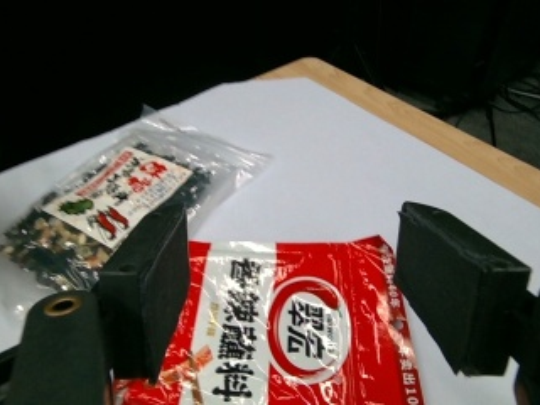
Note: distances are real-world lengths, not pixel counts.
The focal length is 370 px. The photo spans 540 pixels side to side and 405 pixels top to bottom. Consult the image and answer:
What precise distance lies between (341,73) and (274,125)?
0.630ft

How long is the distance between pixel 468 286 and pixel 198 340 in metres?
0.236

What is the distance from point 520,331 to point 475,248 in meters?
0.016

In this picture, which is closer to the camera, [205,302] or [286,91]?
[205,302]

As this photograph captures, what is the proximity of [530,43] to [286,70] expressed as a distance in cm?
148.2

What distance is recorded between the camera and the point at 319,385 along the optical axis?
24.8cm

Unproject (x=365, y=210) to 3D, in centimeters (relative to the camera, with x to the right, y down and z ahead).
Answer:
(9.3, 0.7, 36.2)

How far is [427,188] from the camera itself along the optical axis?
37.6 cm

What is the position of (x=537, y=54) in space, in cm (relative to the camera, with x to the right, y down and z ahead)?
(121.2, -67.1, 168.1)

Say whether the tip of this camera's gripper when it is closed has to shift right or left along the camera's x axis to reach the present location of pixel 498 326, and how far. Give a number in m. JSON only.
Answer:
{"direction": "right", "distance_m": 0.038}

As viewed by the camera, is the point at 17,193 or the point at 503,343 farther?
the point at 17,193

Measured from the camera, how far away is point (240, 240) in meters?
0.345

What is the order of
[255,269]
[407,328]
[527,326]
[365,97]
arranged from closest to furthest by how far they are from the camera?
[527,326] < [407,328] < [255,269] < [365,97]

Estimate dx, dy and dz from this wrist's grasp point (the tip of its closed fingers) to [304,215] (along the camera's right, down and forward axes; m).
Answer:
(0.028, 0.006, 0.250)

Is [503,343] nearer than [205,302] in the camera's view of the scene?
Yes

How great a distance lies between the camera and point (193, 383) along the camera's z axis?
0.252 meters

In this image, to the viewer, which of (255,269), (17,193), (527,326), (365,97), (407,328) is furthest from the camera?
(365,97)

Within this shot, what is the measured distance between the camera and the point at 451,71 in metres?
1.476

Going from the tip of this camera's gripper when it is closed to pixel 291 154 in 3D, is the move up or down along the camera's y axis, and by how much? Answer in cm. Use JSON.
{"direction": "up", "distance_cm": 6.3}

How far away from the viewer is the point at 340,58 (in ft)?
4.988

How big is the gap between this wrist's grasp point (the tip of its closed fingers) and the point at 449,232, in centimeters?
4.6

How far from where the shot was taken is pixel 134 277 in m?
0.065

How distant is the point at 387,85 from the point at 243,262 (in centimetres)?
158.9

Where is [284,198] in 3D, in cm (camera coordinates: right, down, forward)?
(1.5, -0.4, 38.0)

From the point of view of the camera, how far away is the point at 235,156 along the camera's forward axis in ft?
1.401

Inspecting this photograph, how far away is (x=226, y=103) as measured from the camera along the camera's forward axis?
0.517 metres

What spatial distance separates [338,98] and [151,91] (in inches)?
27.69
